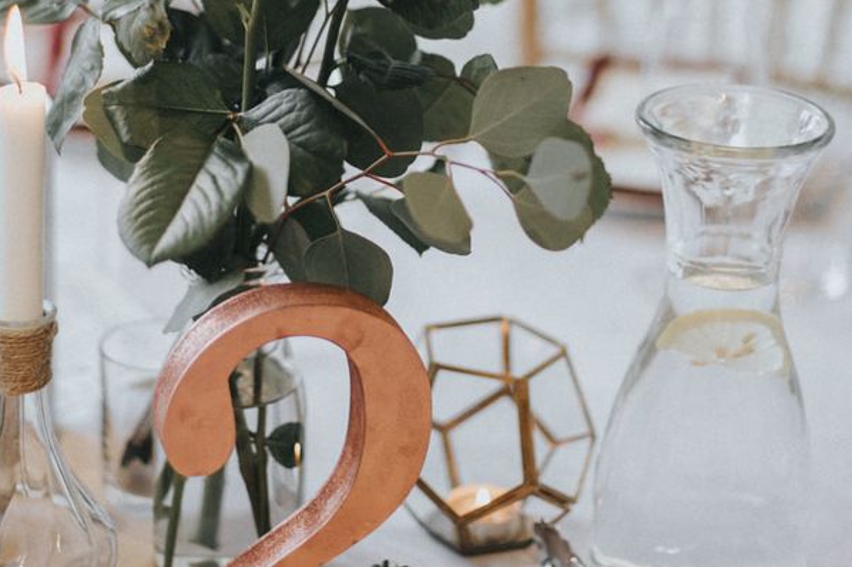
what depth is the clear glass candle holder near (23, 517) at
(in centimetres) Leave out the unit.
100.1
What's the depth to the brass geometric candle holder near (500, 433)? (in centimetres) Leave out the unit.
112.4
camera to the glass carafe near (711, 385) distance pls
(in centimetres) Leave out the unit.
100.9
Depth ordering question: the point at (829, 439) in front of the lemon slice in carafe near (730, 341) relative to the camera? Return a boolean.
false
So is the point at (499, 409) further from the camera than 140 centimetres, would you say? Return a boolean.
false
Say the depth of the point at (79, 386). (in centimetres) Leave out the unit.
125.8
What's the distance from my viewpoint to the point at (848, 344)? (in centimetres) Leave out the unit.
134.0
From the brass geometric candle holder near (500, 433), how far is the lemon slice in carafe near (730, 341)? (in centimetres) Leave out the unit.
16.0
